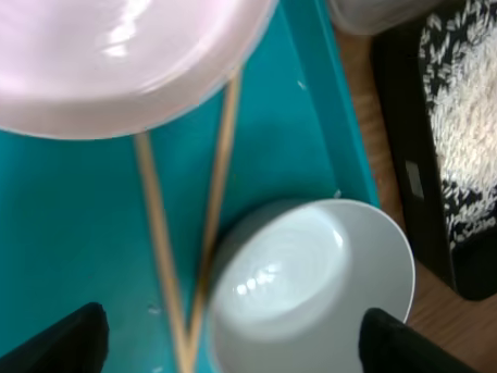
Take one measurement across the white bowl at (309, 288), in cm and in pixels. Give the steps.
Actual size ~ 11.2 cm
Edge pixels: (212, 295), (413, 295)
Apparent size = 413 - 212 = 201 px
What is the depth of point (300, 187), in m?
0.208
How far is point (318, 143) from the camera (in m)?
0.204
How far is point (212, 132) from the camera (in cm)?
18.4
